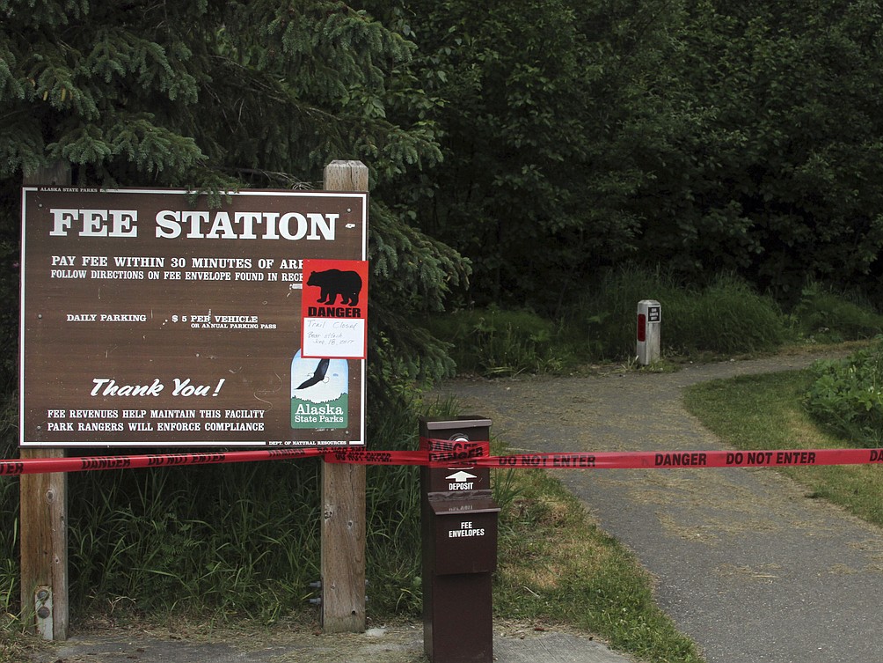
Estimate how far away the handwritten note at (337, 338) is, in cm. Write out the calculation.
Endpoints: (302, 337), (366, 339)
True span: about 29.3 cm
Span in pixels = sqrt((366 - 302)^2 + (339 - 337)^2) = 64 px
Focal length: about 1140 px
Distance = focal length * true span / span in pixels = 1140 * 29.3 / 64 = 521.9 cm
